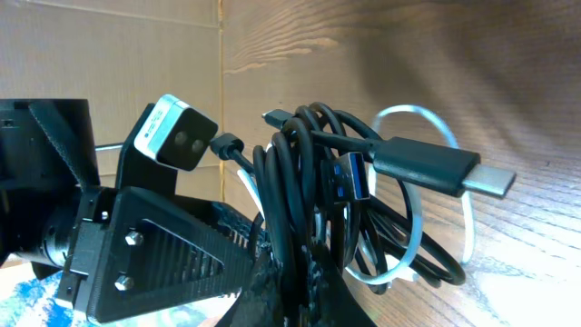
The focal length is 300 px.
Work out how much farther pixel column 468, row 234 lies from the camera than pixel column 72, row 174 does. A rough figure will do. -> 4 centimeters
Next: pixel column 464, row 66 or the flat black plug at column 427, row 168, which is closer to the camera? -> The flat black plug at column 427, row 168
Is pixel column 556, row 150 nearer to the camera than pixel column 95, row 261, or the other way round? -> Pixel column 95, row 261
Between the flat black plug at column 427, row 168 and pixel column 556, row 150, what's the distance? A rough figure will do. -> 16 centimeters
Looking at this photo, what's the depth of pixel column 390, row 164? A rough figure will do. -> 11 centimeters
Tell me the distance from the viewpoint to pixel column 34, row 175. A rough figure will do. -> 20 centimeters
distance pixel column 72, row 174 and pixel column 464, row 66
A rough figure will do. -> 31 centimeters
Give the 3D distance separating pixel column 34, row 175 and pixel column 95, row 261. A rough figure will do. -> 10 centimeters
